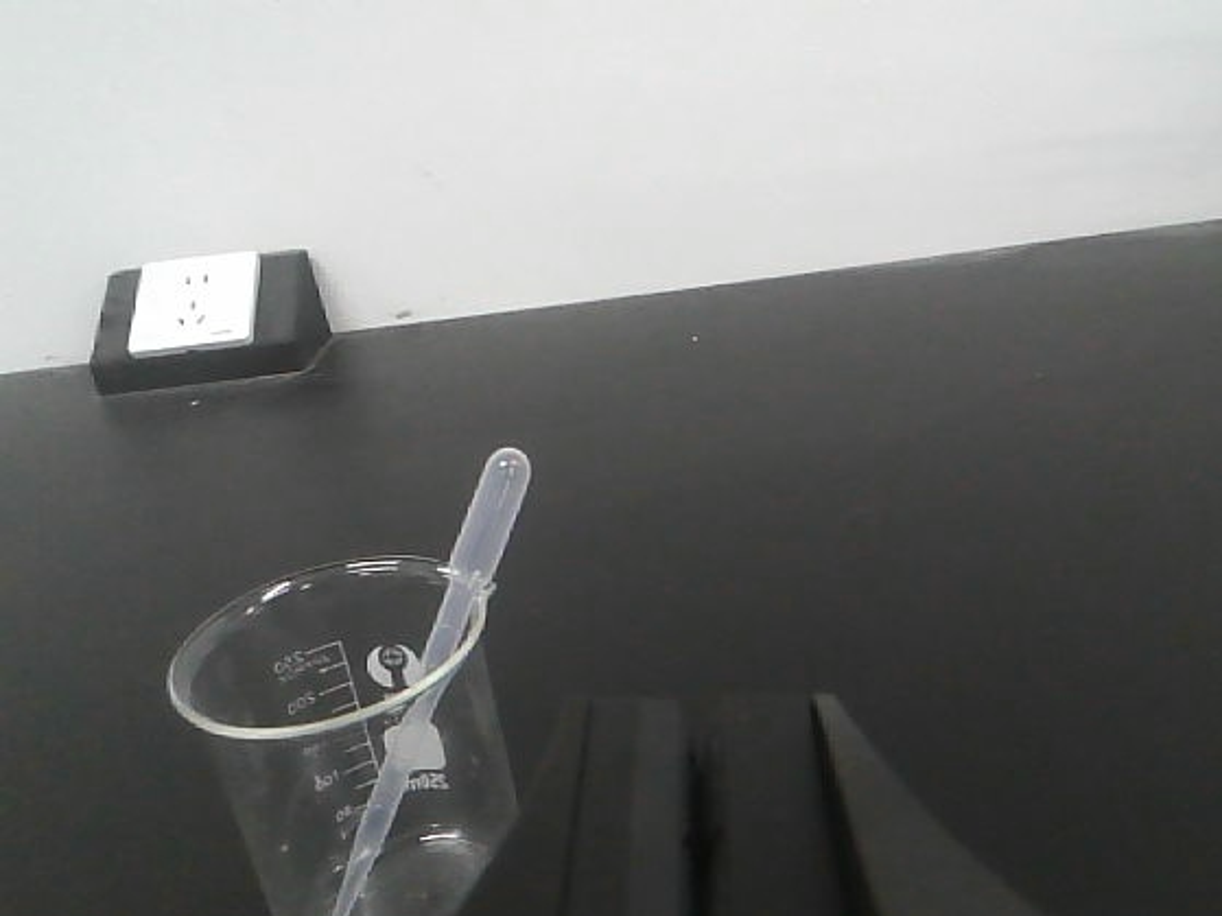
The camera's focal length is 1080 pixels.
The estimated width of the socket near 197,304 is 3.4 inches.
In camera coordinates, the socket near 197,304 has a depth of 31.3 inches.
